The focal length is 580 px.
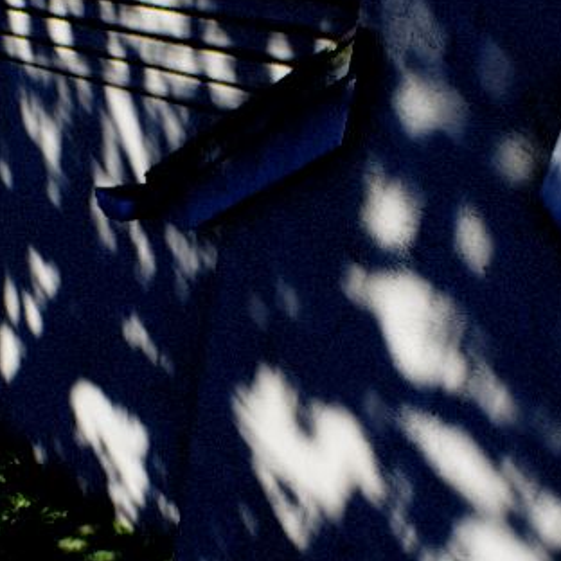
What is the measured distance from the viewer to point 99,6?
390 cm

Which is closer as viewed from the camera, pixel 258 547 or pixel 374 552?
pixel 374 552

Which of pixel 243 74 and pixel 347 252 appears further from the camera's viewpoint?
pixel 243 74

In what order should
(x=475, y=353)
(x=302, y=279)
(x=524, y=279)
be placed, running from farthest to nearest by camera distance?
(x=302, y=279), (x=475, y=353), (x=524, y=279)

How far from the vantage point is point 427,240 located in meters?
2.44

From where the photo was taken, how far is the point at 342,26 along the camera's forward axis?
10.1ft

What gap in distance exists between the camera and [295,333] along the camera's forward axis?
9.39 ft

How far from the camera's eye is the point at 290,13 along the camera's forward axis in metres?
3.22

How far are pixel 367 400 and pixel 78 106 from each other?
9.62ft

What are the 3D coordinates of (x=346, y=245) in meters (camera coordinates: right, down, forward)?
(0.30, -0.15, 2.63)

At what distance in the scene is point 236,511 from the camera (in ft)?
10.9

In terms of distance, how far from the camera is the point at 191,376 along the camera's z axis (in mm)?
4115

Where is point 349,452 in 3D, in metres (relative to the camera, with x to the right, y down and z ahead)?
(0.35, 0.88, 2.83)

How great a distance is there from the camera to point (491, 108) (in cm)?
222

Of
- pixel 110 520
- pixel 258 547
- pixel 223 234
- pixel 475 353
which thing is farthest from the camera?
pixel 110 520

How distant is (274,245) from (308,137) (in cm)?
56

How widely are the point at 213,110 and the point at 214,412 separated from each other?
5.94 ft

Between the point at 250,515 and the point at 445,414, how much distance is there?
1.40m

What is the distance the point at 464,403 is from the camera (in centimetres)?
247

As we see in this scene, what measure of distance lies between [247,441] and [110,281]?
6.05 ft

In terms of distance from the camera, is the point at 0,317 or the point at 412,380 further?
the point at 0,317

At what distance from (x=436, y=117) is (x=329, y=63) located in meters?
0.47

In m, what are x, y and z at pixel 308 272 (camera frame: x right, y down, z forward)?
(0.14, -0.02, 2.76)
